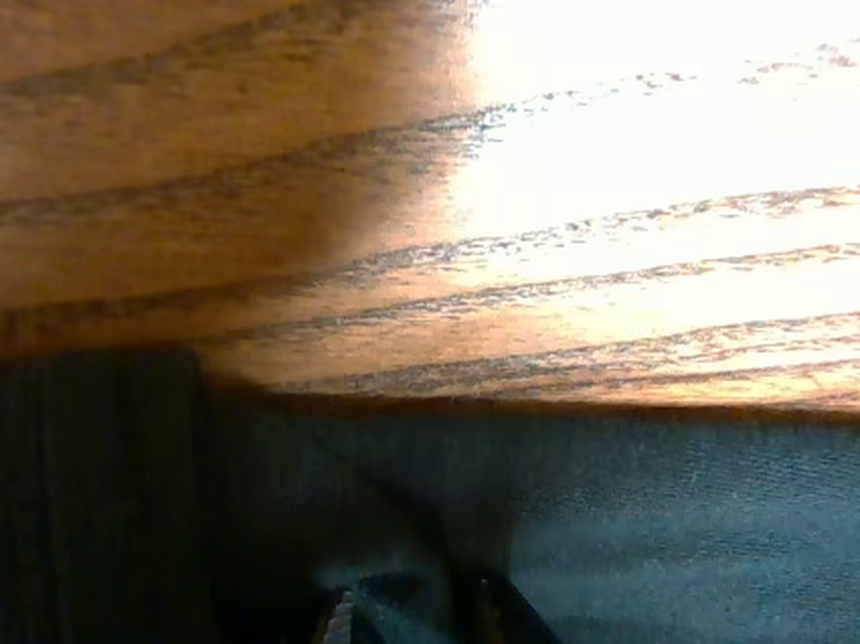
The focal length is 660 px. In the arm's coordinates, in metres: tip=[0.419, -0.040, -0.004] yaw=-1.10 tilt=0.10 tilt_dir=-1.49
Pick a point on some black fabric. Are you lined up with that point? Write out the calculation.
Black fabric: at (110, 523)
Going straight down, the gripper lands at: (404, 598)
Gap right in the picture ≈ -0.036 m
Gap up in the picture ≈ 0.023 m
Picture right, in the arm's axes = (cos(yaw), sin(yaw)) = (cos(-1.10), sin(-1.10)) = (0.454, -0.891)
Picture up, in the arm's axes = (-sin(yaw), cos(yaw)) = (0.891, 0.454)
Move = gap right * picture right + gap up * picture up = -0.036 * (0.454, -0.891) + 0.023 * (0.891, 0.454) = (0.004, 0.043) m
Target = tip + move = (0.419, -0.040) + (0.004, 0.043) = (0.423, 0.003) m
Length of the move = sqrt(0.004^2 + 0.043^2) = 0.043 m
Lined up (within 0.02 m)? 0.043 >= 0.02, so no
